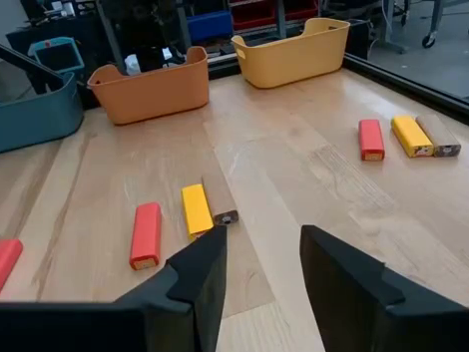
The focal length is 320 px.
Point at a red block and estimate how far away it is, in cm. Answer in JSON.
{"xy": [147, 229], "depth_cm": 30.2}
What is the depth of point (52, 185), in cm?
42.7
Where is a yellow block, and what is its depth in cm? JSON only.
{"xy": [193, 194], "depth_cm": 33.6}
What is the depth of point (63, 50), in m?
2.250
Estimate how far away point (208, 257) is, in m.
0.078
